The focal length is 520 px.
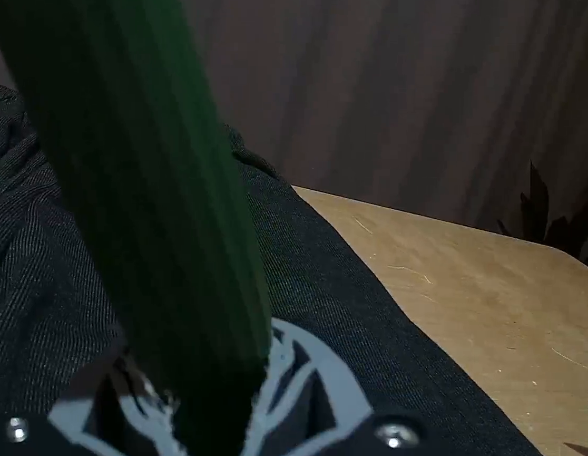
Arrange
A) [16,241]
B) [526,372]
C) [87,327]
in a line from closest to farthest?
1. [87,327]
2. [16,241]
3. [526,372]

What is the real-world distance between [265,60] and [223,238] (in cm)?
108.8

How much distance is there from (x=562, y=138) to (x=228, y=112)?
889 mm

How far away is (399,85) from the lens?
1.193 metres

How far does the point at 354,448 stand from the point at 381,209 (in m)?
0.499

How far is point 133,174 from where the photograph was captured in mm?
72

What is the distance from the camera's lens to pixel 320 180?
1.243 metres

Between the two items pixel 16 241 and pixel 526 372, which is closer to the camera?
pixel 16 241

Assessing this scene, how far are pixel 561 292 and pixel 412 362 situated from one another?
1.019ft

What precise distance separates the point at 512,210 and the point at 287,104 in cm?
69.2

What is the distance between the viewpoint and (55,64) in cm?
6.3

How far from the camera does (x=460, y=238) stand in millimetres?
575

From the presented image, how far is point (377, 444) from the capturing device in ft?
0.265

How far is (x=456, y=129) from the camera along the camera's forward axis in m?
1.272

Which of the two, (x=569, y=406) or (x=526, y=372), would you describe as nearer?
(x=569, y=406)

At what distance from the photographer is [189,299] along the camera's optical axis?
8.3 centimetres

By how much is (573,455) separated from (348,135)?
3.328ft

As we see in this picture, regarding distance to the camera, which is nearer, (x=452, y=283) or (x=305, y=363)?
(x=305, y=363)

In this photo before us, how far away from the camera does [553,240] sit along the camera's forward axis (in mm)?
1301

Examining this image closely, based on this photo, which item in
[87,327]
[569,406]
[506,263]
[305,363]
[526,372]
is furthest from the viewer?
[506,263]

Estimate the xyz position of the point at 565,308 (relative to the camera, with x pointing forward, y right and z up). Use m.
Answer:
(0.467, 0.243, -0.073)

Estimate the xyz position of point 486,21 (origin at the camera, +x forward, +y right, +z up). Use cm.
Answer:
(118.0, 45.8, 47.4)

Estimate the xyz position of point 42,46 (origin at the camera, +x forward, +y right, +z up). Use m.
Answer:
(0.061, -0.033, 0.024)
